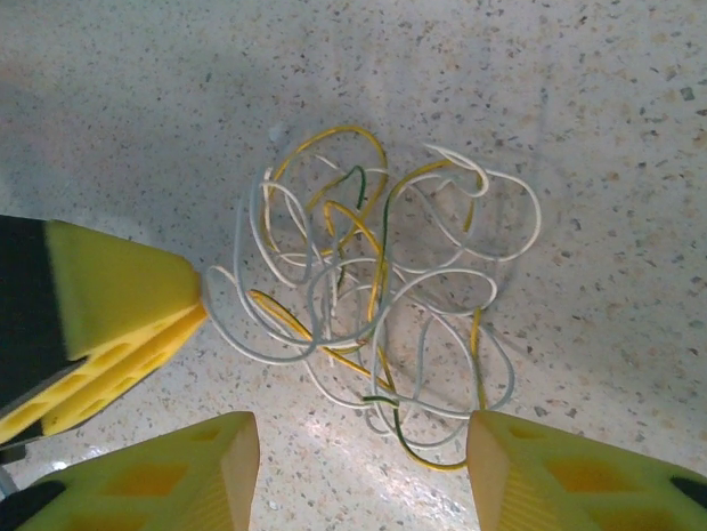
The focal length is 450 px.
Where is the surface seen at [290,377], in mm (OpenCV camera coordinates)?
(-29, 51, 202)

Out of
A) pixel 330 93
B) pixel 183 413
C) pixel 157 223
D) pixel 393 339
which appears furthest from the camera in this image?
pixel 157 223

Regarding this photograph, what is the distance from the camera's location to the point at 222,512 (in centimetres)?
7.3

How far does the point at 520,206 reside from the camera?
0.162 metres

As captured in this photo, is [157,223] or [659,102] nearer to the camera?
[659,102]

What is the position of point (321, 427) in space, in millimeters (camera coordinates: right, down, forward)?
(-14, 70, 191)

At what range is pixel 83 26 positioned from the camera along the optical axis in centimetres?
31.7

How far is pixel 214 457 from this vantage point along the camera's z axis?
0.072 m

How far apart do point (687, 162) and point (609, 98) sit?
0.107ft

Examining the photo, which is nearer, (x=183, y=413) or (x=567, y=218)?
(x=567, y=218)

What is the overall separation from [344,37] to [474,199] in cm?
10.2

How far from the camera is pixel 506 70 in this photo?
6.66 inches

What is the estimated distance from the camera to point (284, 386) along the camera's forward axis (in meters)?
0.203

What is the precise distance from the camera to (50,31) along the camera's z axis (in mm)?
338

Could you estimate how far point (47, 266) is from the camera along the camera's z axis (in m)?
0.104

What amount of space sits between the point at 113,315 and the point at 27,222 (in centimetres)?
3.0

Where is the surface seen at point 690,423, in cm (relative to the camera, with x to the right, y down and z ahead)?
(10.1, 4.7, 13.2)

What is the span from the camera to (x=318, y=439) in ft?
0.627

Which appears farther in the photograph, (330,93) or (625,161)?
(330,93)

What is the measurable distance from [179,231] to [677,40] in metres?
0.233

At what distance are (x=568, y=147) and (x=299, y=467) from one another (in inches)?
6.61

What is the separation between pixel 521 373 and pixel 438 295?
4.1 cm

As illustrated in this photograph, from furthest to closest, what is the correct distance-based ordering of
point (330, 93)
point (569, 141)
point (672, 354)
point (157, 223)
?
point (157, 223), point (330, 93), point (569, 141), point (672, 354)
